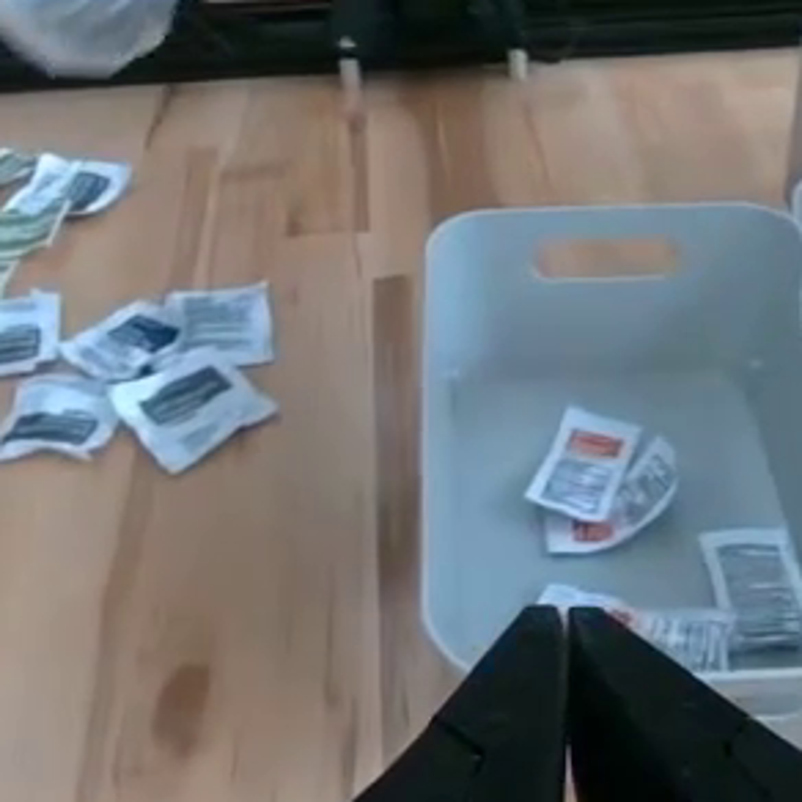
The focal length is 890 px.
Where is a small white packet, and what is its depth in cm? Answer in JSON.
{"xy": [188, 405], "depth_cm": 37.5}
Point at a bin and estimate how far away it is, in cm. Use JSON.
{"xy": [671, 350], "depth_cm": 37.5}
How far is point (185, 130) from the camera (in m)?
0.529
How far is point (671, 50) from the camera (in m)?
0.591
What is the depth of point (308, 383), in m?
0.388
